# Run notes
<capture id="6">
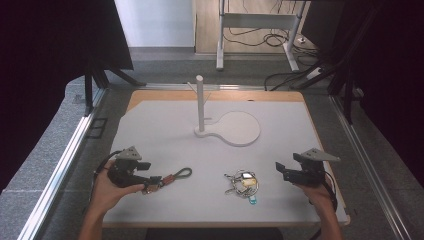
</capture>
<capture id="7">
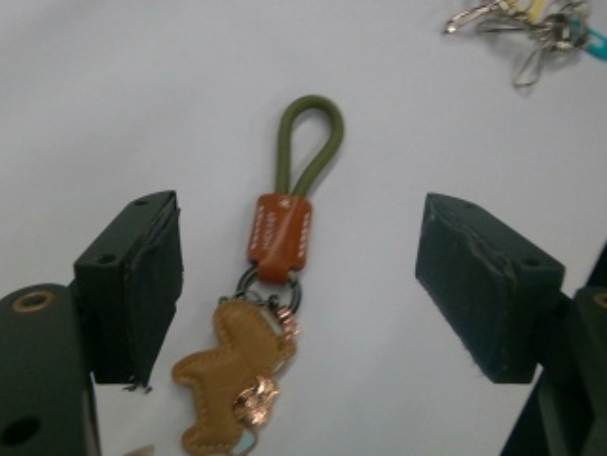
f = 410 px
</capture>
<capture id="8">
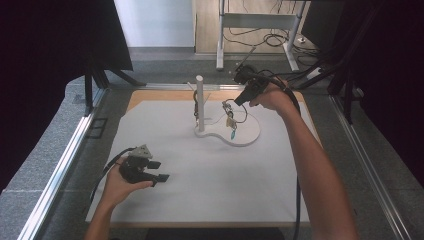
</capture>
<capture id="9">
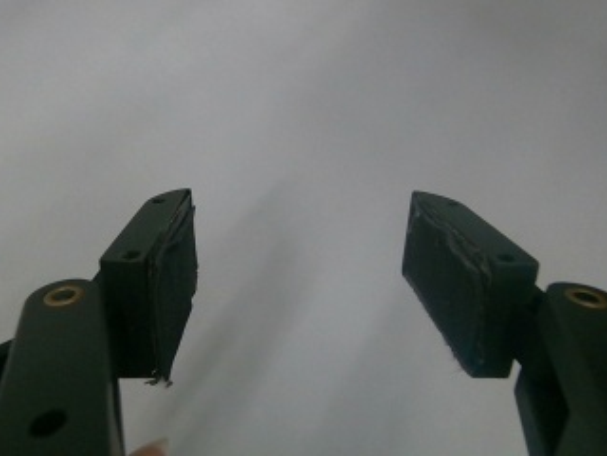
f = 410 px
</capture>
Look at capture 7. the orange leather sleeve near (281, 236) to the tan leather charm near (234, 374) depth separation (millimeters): 25
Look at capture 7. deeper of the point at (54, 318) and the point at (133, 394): point at (133, 394)
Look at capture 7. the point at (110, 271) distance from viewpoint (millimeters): 71
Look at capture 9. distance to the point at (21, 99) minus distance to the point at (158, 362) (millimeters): 88
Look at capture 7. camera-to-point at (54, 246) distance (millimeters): 167
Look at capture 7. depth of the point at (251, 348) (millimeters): 157
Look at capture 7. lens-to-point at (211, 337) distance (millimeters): 168
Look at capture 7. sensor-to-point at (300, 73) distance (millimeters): 233
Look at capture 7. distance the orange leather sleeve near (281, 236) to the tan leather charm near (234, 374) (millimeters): 60
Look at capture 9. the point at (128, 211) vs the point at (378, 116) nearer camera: point at (128, 211)
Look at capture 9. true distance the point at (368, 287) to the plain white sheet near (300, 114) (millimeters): 86
